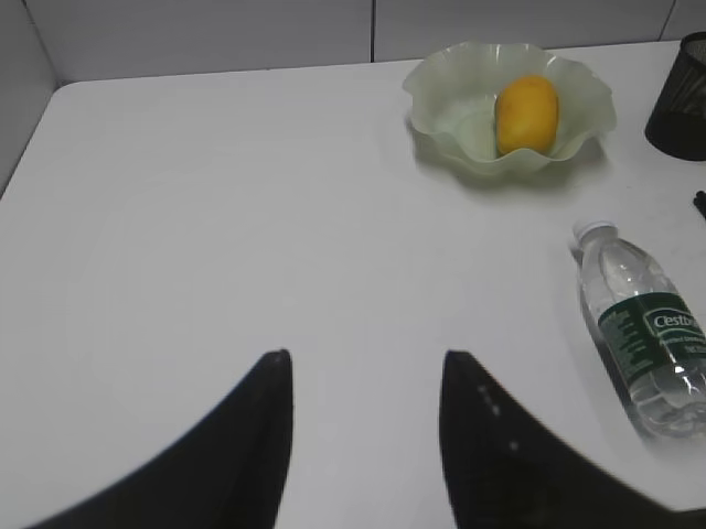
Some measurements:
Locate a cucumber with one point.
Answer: I can't find the cucumber in this picture.
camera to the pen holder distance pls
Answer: 0.528 metres
